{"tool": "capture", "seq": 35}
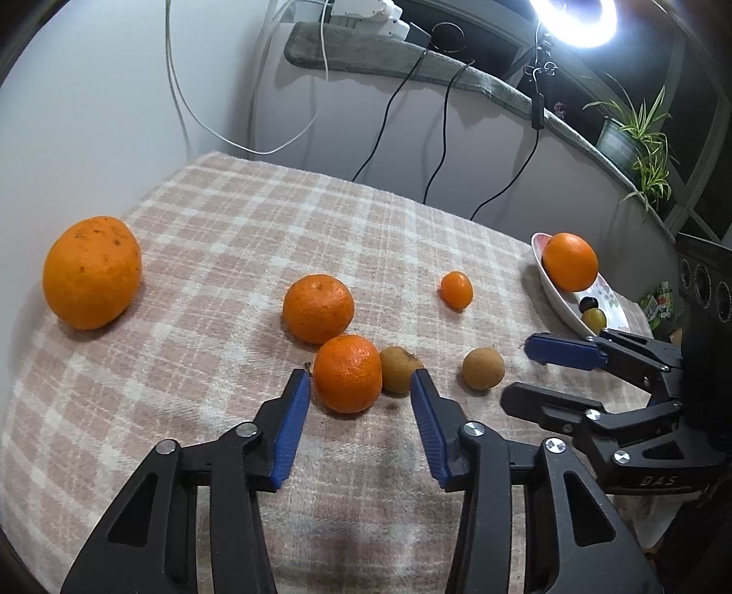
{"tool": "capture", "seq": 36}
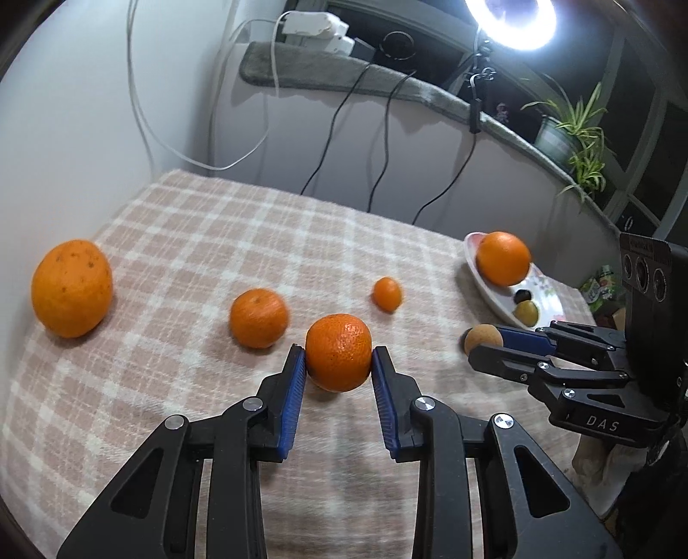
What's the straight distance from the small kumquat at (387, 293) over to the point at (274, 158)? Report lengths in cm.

37.4 cm

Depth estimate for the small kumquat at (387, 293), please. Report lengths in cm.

21.5 cm

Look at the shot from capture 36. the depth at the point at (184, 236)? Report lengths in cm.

21.3 cm

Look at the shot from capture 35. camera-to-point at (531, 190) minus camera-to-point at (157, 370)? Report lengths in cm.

32.4 cm

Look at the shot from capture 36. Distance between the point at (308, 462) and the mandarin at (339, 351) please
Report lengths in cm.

7.4 cm

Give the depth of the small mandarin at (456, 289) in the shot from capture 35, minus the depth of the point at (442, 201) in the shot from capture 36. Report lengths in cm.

-30.4 cm

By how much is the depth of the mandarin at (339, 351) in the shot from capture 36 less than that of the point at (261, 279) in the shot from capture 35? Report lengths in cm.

6.7 cm

